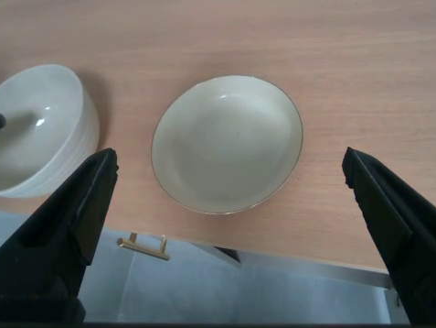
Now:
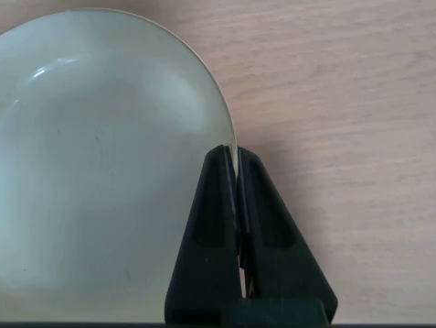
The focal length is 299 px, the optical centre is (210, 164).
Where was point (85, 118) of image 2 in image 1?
[240, 133]
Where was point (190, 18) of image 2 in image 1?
[302, 96]
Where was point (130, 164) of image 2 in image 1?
[259, 158]
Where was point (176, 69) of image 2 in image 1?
[292, 117]
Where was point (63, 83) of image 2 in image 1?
[233, 116]
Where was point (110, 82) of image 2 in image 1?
[257, 118]
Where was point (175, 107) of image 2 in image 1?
[287, 135]
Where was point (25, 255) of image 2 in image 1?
[195, 192]
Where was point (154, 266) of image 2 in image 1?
[261, 209]
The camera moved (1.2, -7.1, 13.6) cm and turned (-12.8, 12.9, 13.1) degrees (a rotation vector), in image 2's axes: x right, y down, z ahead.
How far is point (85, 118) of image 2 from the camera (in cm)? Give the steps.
Match in image 1: (240, 133)
Lens distortion: small
With the camera's turn undone = (240, 133) rotated by (12.8, -12.9, -13.1) degrees = (156, 64)
Parallax in x = 156 - 85 = 71 px
Pixels from centre = 156 - 210 = -54 px
Depth = (focal length · move right - pixels from centre · move ahead) / parallax = (299 · 1.2 - (-54) · 13.6) / 71 = (358.8 - (-734.4)) / 71 = 1093.2 / 71 = 15.4 cm
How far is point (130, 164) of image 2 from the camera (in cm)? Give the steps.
Match in image 1: (259, 158)
Lens distortion: small
With the camera's turn undone = (259, 158) rotated by (12.8, -12.9, -13.1) degrees = (182, 87)
Parallax in y = 87 - 164 = -77 px
Pixels from centre = 87 - 164 = -77 px
Depth = (focal length · move down - pixels from centre · move ahead) / parallax = (299 · (-7.1) - (-77) · 13.6) / (-77) = (-2122.9 - (-1047.2)) / (-77) = -1075.7 / (-77) = 14.0 cm
